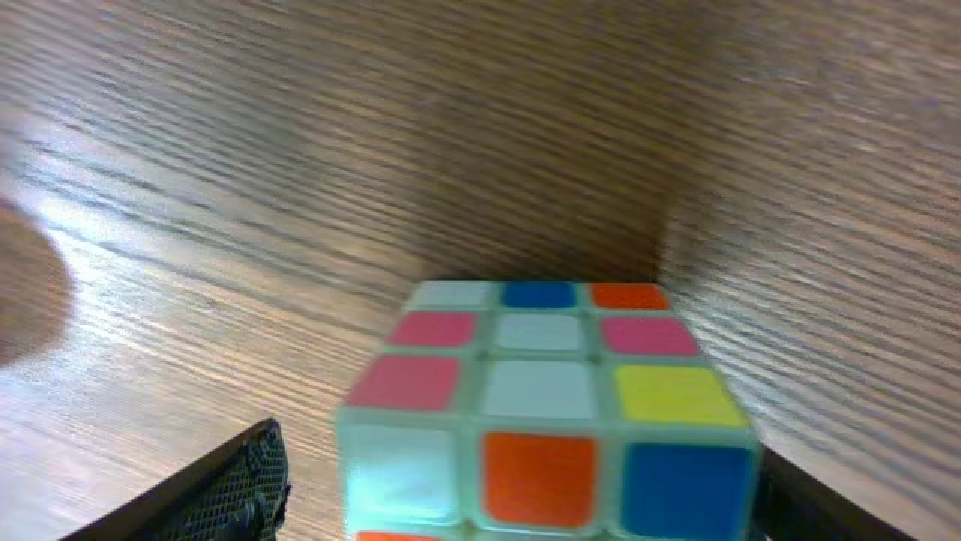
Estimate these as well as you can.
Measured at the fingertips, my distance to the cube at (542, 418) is 3.4 centimetres.
